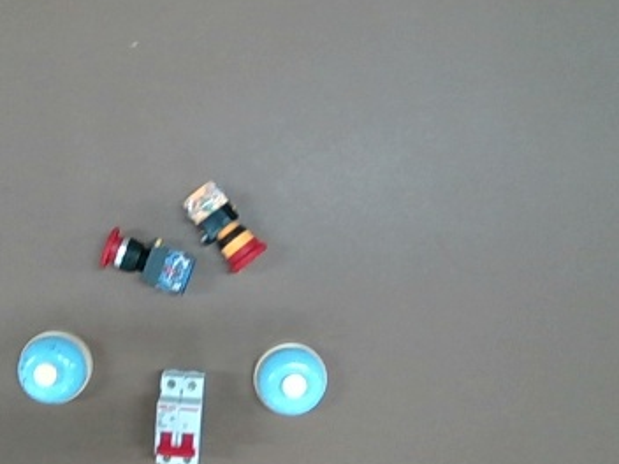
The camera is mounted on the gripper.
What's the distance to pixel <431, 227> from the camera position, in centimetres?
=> 62.5
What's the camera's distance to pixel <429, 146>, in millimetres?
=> 625
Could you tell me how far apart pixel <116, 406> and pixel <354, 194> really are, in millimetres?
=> 286
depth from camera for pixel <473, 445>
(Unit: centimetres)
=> 62.7
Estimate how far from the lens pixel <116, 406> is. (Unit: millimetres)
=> 591
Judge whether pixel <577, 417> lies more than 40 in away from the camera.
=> Nope.
